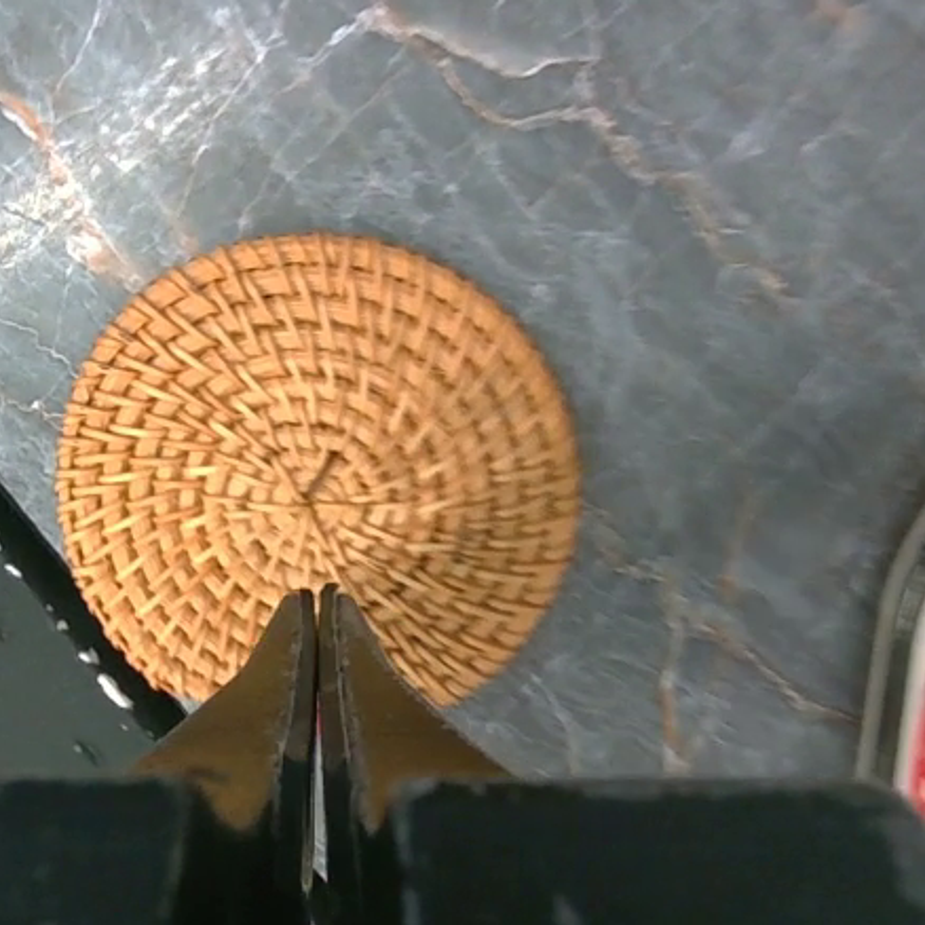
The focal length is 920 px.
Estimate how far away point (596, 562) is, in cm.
18.0
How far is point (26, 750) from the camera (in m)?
0.197
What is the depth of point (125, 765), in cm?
19.7
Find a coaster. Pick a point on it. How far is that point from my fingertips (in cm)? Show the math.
Where the fingertips would meet: pixel (319, 613), depth: about 15.0 cm
Coaster: pixel (317, 438), depth: about 17.1 cm
Forward = object depth - fingertip depth = 17.1 - 15.0 = 2.1 cm
Right of the fingertips: about -0.1 cm
Down from the fingertips: about -3.0 cm
Straight-line distance = sqrt(forward^2 + right^2 + down^2) = sqrt(2.1^2 + (-0.1)^2 + (-3.0)^2) = 3.7 cm
